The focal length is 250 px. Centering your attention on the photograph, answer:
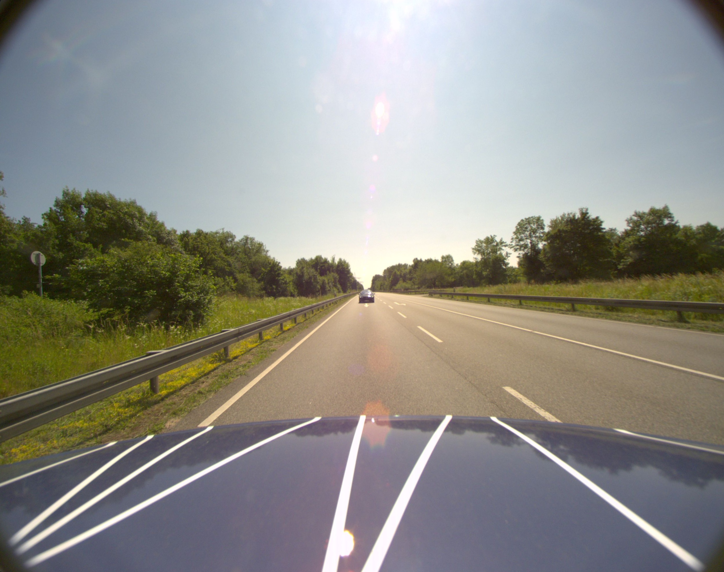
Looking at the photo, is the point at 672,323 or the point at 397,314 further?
the point at 397,314

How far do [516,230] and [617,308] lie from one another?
3480 centimetres

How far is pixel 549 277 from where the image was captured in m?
34.2

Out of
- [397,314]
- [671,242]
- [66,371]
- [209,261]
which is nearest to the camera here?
[66,371]

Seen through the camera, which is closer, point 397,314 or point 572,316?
point 572,316

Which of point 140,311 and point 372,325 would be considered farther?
point 372,325

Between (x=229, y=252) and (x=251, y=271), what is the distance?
19.7ft

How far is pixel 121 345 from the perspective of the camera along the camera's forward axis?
5.61m

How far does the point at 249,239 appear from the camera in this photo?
5524 cm

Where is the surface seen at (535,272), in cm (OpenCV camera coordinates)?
(2488, -242, 3685)

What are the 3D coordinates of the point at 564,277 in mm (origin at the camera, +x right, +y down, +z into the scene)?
(24422, -1336, 30855)

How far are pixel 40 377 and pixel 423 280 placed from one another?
63.6 metres

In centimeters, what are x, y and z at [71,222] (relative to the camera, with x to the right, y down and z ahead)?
(-2363, -539, 2058)

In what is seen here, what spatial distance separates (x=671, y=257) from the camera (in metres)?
40.9

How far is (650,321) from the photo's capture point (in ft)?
29.7

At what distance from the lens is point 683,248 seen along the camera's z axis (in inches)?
1587

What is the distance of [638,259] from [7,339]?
67337mm

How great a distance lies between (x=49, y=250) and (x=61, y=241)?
2.33 m

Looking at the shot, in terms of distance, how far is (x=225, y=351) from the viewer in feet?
17.0

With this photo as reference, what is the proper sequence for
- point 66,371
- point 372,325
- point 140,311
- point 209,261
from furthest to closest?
point 209,261, point 372,325, point 140,311, point 66,371

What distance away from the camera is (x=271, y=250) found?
56372mm

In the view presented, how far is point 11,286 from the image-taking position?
1673 centimetres

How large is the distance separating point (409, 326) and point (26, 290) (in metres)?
27.3
